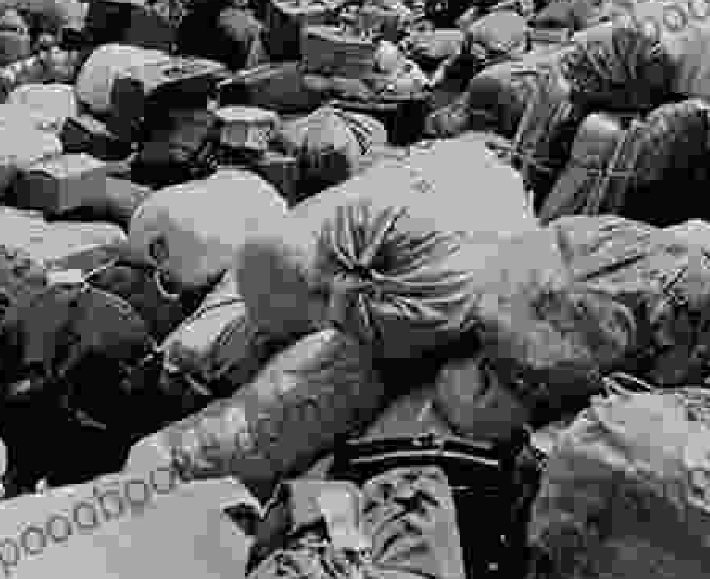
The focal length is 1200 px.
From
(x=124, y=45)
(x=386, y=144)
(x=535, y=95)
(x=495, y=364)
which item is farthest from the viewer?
(x=124, y=45)

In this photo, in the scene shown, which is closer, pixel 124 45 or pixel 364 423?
pixel 364 423

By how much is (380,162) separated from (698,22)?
3.20ft

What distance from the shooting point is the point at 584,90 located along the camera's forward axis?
327 centimetres

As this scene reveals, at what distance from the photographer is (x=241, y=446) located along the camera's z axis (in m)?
2.51

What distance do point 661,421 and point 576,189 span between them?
1.21m

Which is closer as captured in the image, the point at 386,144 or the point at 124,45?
the point at 386,144

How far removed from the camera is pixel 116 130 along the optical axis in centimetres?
432

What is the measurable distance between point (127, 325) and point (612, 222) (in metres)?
1.21

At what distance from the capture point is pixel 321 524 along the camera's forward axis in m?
2.03

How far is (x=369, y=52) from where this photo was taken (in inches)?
191

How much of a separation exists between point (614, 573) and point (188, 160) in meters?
2.44

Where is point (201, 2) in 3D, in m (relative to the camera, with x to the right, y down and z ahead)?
(-0.73, -1.37, 5.68)

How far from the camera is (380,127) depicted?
4.30m

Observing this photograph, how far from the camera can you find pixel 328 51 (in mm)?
4831

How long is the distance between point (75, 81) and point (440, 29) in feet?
8.31

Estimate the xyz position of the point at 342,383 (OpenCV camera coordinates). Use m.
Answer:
(-0.03, 0.19, 2.49)

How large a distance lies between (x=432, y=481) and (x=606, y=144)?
1.24 meters

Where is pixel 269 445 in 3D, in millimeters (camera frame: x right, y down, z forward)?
(-178, 323, 2511)

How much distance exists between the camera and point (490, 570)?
227cm

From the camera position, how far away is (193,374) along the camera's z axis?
284 cm

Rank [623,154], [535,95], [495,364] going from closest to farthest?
[495,364] → [623,154] → [535,95]

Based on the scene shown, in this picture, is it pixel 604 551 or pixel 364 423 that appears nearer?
pixel 604 551
